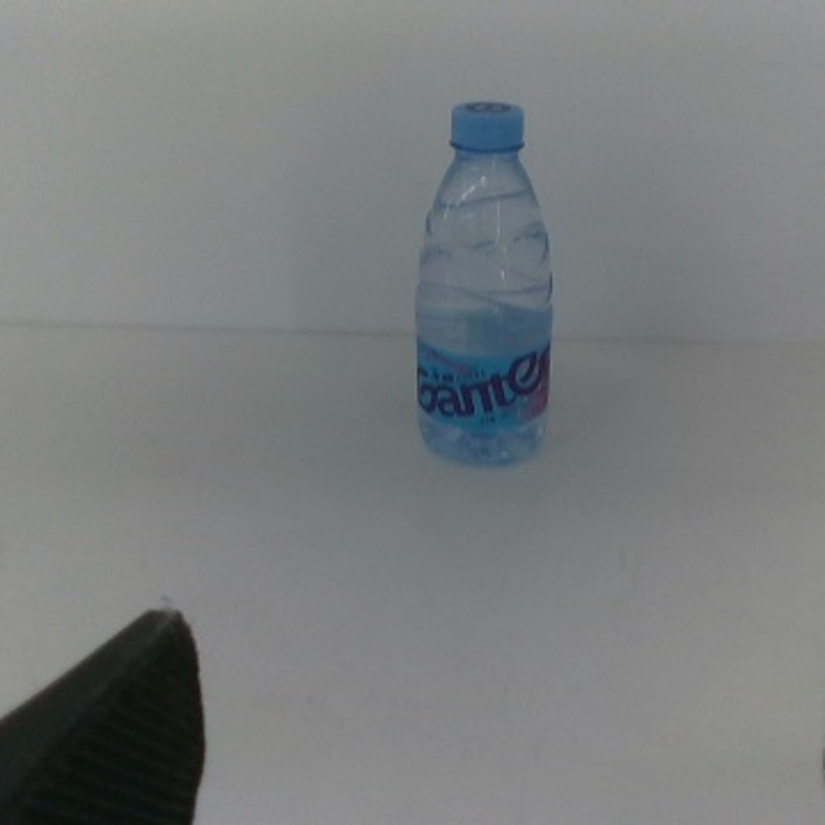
(1) Current distance from fingertips to the bottle?
A: 555 millimeters
B: 369 millimeters
Solution: B
